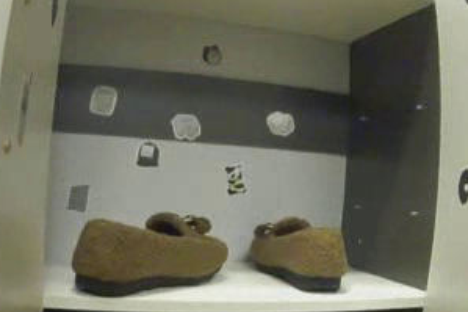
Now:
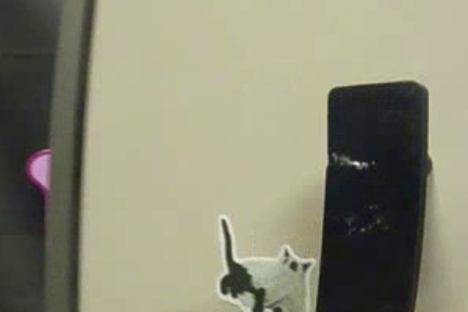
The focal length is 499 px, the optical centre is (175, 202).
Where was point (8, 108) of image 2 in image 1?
out of view
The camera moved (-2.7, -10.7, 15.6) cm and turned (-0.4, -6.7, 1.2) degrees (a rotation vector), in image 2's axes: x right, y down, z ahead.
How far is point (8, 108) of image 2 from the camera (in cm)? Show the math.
Same point in image 1: out of view, so can't triangulate
Estimated depth ≈ 62.7 cm
